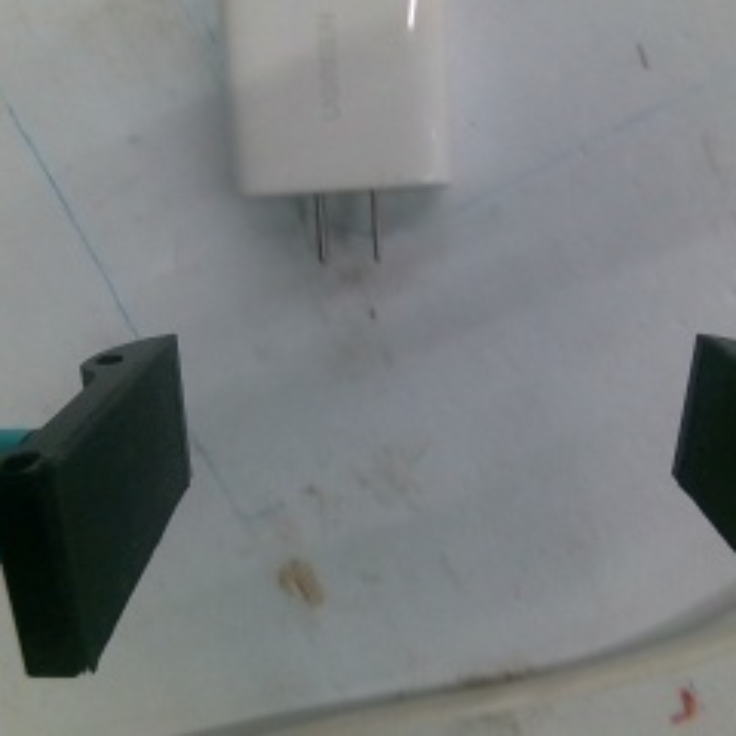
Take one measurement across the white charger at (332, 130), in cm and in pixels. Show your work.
Actual size: about 4.2 cm
Edges: (234, 130), (446, 130)
Size in pixels = 446 - 234 = 212 px
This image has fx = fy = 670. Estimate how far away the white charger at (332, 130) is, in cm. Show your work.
Depth = focal length * actual size / size in pixels = 670 * 4.2 / 212 = 13.3 cm
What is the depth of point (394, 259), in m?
0.167
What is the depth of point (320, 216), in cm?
16.6
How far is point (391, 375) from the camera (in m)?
0.173
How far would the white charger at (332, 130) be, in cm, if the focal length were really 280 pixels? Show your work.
Depth = focal length * actual size / size in pixels = 280 * 4.2 / 212 = 5.5 cm
